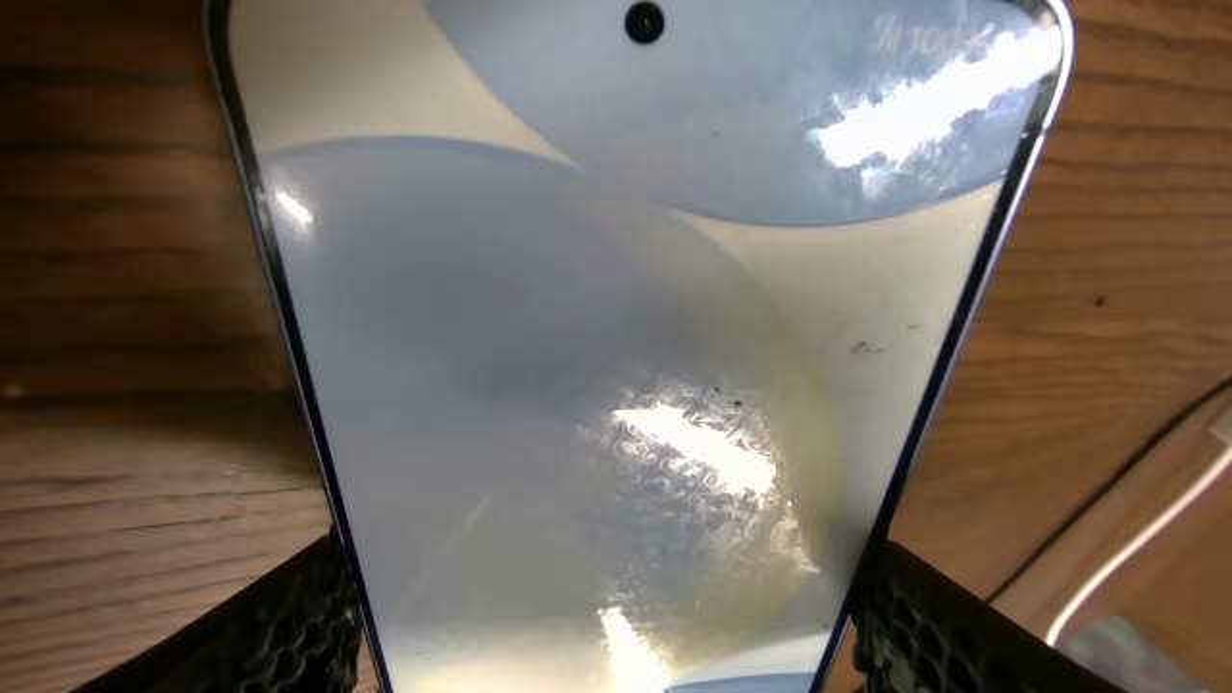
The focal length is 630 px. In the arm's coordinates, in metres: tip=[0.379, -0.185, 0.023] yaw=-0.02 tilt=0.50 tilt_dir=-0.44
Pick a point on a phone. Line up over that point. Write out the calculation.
Phone: pixel (630, 214)
Going straight down, the gripper lands at: (611, 568)
Offset right in the picture ≈ 0.004 m
Offset up in the picture ≈ 0.056 m
Picture right, in the arm's axes = (cos(yaw), sin(yaw)) = (cos(-0.02), sin(-0.02)) = (1.000, -0.020)
Picture up, in the arm's axes = (-sin(yaw), cos(yaw)) = (0.020, 1.000)
Move = offset right × picture right + offset up × picture up = 0.004 × (1.000, -0.020) + 0.056 × (0.020, 1.000) = (0.005, 0.056) m
Target = tip + move = (0.379, -0.185) + (0.005, 0.056) = (0.384, -0.129) m
Distance to move = √(0.005² + 0.056²) = 0.056 m
Lined up already (within 0.02 m)? 0.056 ≥ 0.02, so no
